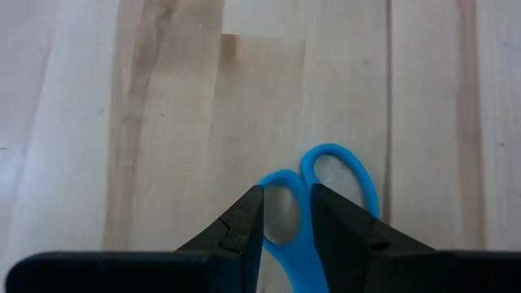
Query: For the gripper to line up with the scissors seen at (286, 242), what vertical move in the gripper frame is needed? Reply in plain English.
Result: Roughly 2.2 cm down.
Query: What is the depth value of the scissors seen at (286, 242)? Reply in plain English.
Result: It's 11.4 cm away.
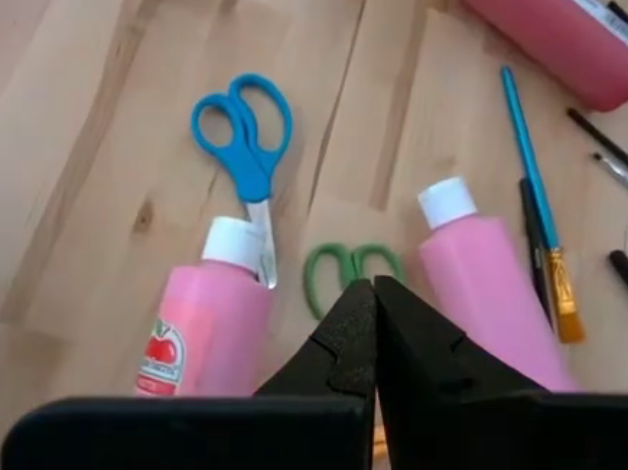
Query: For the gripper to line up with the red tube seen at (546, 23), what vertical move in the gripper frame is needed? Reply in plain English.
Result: Roughly 6.9 cm up.
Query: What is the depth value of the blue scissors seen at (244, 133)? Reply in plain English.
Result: It's 26.4 cm away.
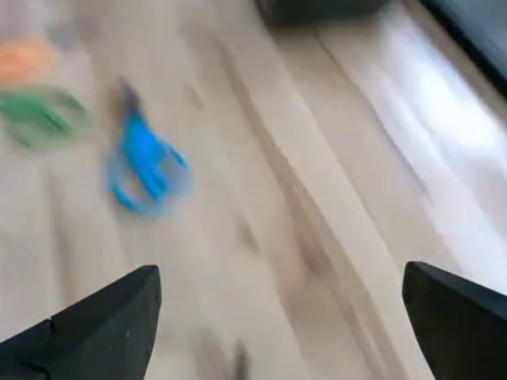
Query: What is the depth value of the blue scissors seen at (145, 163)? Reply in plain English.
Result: It's 30.6 cm away.
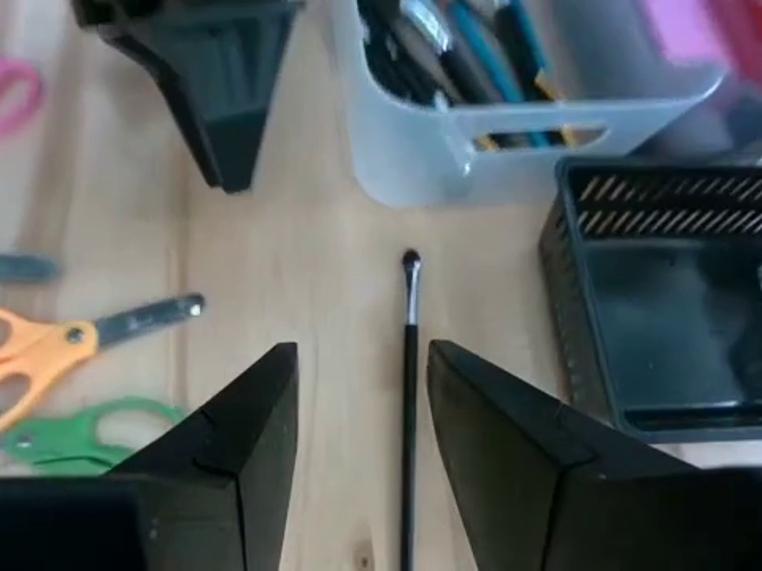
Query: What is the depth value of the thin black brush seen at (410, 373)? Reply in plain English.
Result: It's 22.5 cm away.
